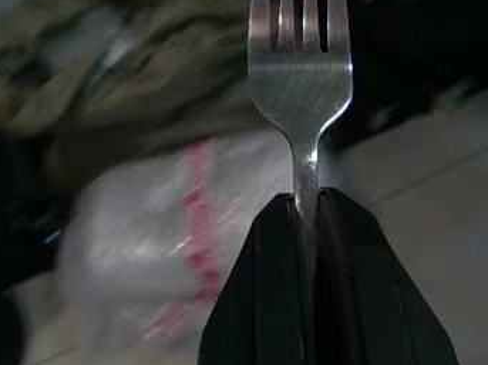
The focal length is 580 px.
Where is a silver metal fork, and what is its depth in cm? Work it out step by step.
Location: (299, 80)
Edge pixels: (248, 76), (350, 76)
Span in the image = 350 - 248 = 102 px
True span ≈ 2.1 cm
Distance from the camera = focal length × true span / span in the image = 580 × 2.1 / 102 = 11.9 cm
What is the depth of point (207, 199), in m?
0.898
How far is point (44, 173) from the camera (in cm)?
110.3
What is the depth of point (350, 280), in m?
0.077
